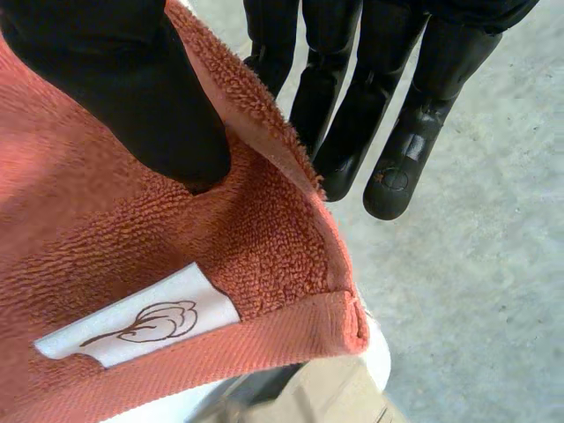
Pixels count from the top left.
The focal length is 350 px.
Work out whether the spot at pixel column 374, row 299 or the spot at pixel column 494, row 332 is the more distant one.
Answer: the spot at pixel column 374, row 299
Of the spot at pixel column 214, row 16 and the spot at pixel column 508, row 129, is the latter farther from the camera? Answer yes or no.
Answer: no
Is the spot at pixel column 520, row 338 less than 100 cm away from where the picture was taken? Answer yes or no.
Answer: yes
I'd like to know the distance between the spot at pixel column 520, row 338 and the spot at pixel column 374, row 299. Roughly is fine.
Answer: 23 cm
